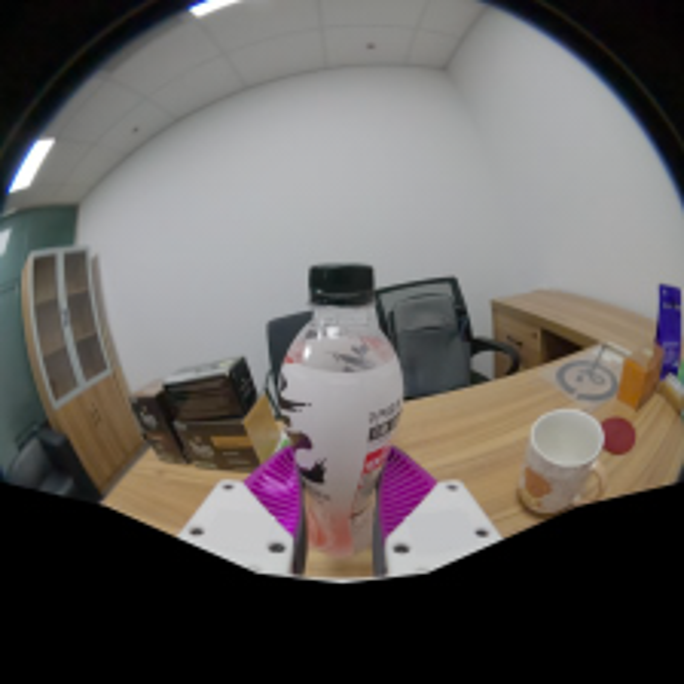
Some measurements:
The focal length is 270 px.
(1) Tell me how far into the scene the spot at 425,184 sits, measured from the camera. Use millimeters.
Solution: 1350 millimeters
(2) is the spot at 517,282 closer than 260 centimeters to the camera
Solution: yes
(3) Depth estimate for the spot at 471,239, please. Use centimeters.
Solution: 142.0 centimeters
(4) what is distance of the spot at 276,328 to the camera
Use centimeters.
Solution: 133.5 centimeters
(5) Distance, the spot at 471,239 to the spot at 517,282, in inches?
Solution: 17.3 inches
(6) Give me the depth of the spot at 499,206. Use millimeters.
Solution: 1347 millimeters
